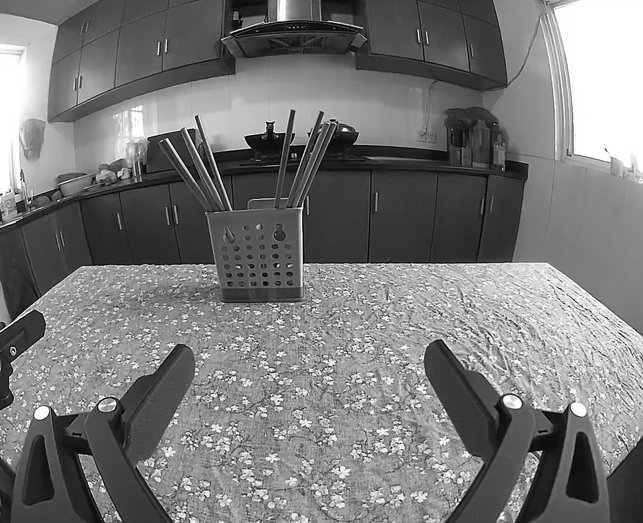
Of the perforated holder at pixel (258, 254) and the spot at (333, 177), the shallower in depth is the perforated holder at pixel (258, 254).
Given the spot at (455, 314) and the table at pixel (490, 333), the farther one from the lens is the spot at (455, 314).
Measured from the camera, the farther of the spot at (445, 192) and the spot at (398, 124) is the spot at (398, 124).
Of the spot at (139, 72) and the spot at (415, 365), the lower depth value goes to the spot at (415, 365).
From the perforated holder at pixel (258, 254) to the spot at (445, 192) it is one hundred forty-eight centimetres.
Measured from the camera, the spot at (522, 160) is one hundred fifty-two centimetres away.
